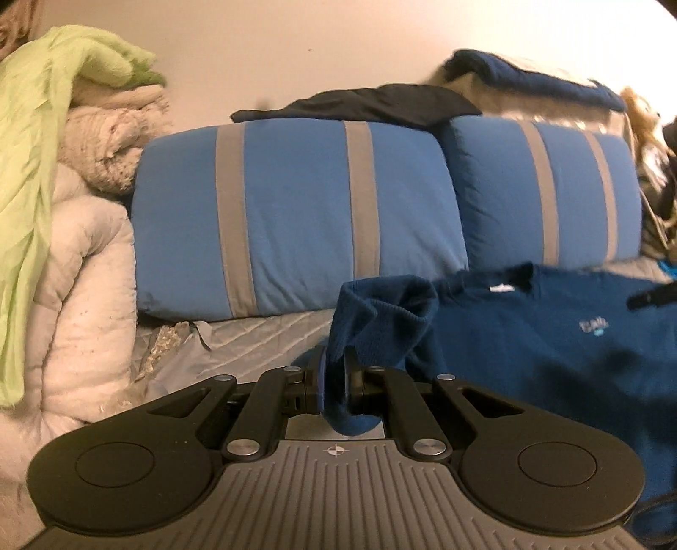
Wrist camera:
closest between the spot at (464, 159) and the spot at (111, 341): spot at (111, 341)
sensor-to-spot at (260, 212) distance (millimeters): 463
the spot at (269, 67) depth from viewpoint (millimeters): 698
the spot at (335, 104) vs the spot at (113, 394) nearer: spot at (113, 394)
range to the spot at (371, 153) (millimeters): 489
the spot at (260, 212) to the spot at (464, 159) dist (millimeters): 374
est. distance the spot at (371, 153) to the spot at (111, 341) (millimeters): 492
